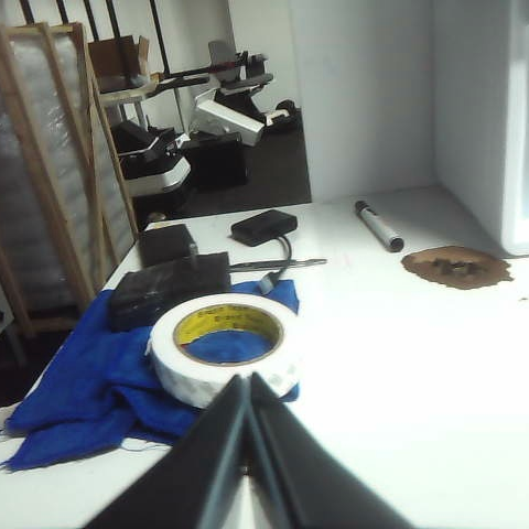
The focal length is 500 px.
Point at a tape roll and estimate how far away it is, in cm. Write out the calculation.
Position in the image: (192, 379)
Opposite edges: (153, 359), (296, 338)
Apparent size = √((296 - 153)² + (359 - 338)²) = 145 px
Physical size ≈ 10.0 cm
Depth = focal length · physical size / apparent size = 500 · 10.0 / 145 = 34.5 cm
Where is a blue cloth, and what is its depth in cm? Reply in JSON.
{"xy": [98, 396], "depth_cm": 35.5}
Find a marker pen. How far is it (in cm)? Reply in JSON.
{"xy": [380, 228], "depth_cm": 56.4}
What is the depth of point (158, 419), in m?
0.329
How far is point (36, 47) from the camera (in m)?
1.879
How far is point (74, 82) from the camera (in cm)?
212.4
